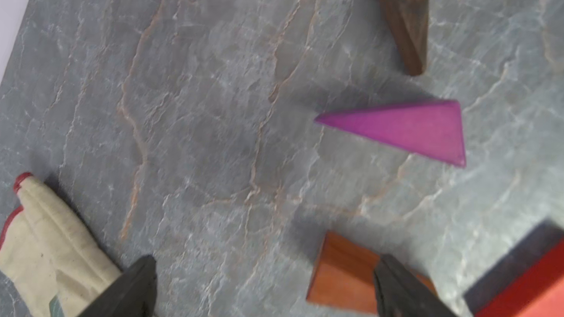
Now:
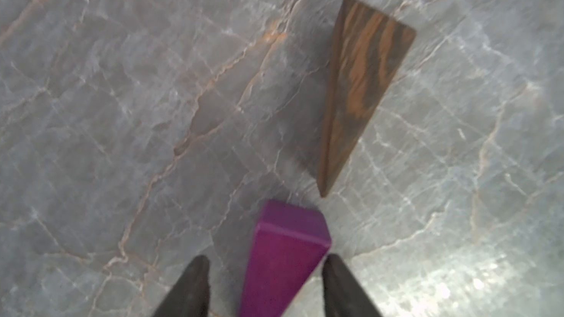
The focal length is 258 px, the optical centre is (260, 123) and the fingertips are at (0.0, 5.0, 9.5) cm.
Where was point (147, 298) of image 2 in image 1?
[282, 213]
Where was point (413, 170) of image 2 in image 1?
[475, 34]
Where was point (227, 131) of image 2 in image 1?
[304, 68]
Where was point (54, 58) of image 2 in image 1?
[166, 69]
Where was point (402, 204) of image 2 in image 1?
[472, 67]
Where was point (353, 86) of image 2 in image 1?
out of view
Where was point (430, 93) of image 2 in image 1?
out of view
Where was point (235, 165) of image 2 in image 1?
[318, 92]
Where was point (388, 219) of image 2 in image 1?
[463, 84]
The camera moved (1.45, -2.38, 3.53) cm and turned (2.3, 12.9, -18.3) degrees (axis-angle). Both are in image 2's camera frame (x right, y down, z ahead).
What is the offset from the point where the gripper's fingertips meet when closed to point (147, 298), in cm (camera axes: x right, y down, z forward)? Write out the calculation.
In image 1: (282, 213)
Lens distortion: small
Corrected for the turn = (282, 213) rotated by (-2.3, -12.9, 18.3) degrees = (192, 220)
Parallax in y = 220 - 298 = -78 px
Pixels from centre = 220 - 123 = 97 px
Depth = (focal length · move down - pixels from centre · move ahead) / parallax = (258 · (-2.38) - 97 · 3.53) / (-78) = (-614.04 - 342.41) / (-78) = -956.45 / (-78) = 12.3 cm
Right of the camera ≈ -5.4 cm
Down from the camera ≈ 7.8 cm
Offset = (right, down, depth) - fingertips = (-5.4, 7.8, 12.3) - (0.0, 5.0, 9.5) = (-5.4, 2.8, 2.8) cm
Between the fingers? no
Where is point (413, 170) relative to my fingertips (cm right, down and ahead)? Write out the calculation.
In image 1: (475, 34)
Lens distortion: small, but non-square pixels can throw off triangulation
Estimated depth ≈ 10.9 cm
Right of the camera = (x - centre x) · depth / focal length = (413 - 260) · 10.9 / 258 = 6.5 cm
Down from the camera = (y - centre y) · depth / focal length = (170 - 123) · 10.9 / 258 = 2.0 cm
Offset = (right, down, depth) - fingertips = (6.5, 2.0, 10.9) - (0.0, 5.0, 9.5) = (6.5, -3.0, 1.4) cm
Between the fingers? no
